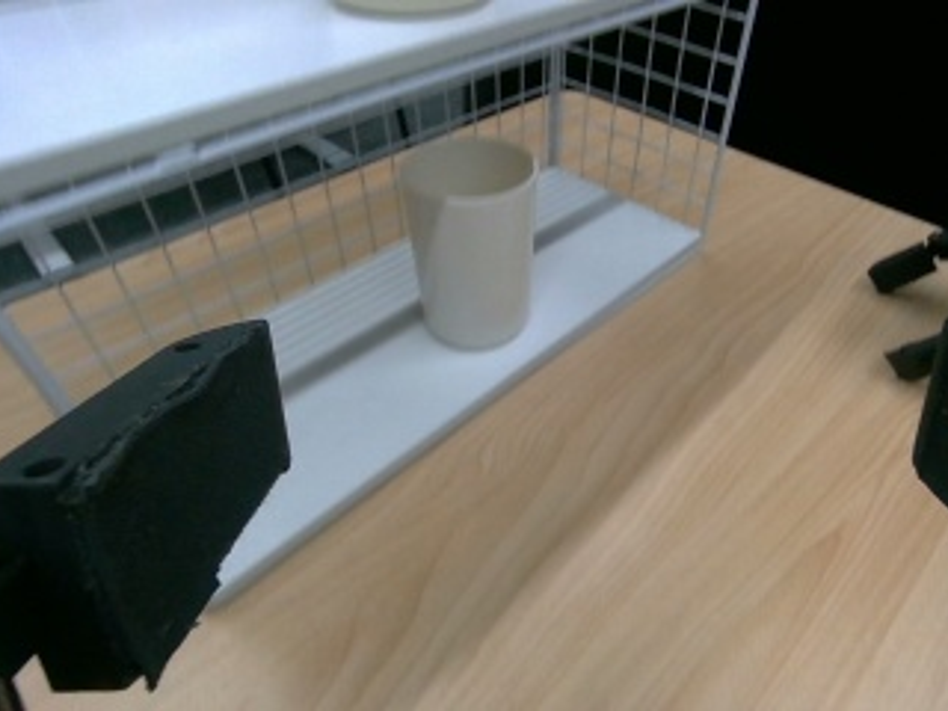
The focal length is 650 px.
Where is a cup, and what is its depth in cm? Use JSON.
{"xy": [469, 238], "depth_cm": 32.1}
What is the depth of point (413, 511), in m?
0.318
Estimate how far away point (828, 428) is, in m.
0.369
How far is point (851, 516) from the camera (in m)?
0.325
